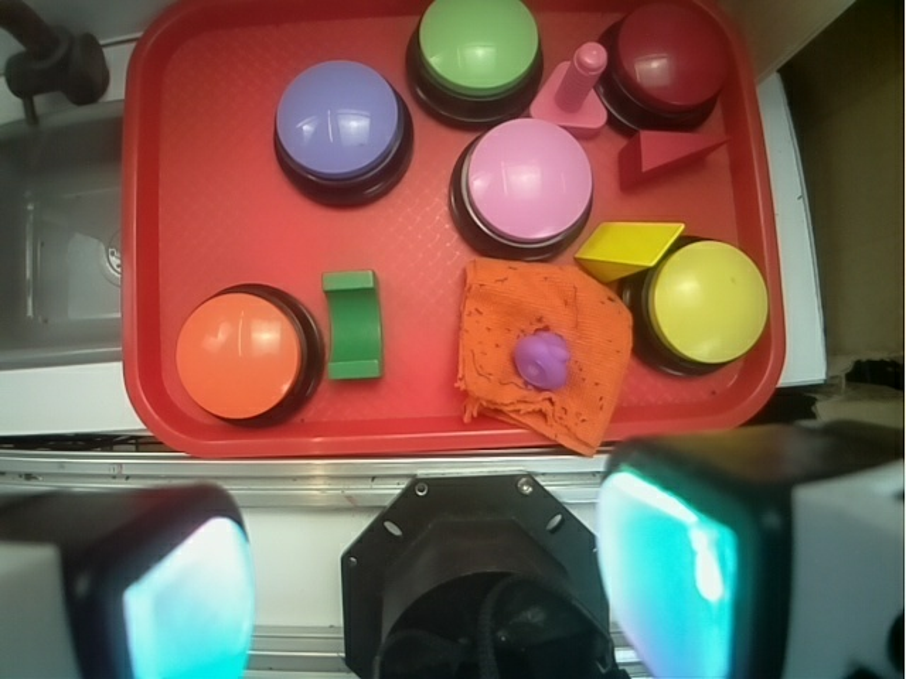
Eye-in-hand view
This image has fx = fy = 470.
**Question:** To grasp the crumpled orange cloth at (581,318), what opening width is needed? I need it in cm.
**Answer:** ~10.0 centimeters.

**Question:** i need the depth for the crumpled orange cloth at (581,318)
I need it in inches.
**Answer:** ~10.5 inches.

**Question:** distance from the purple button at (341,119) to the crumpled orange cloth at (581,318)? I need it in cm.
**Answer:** ~17.7 centimeters.

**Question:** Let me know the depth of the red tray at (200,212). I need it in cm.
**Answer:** ~29.1 centimeters.

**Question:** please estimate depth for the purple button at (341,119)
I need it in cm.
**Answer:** ~26.1 centimeters.

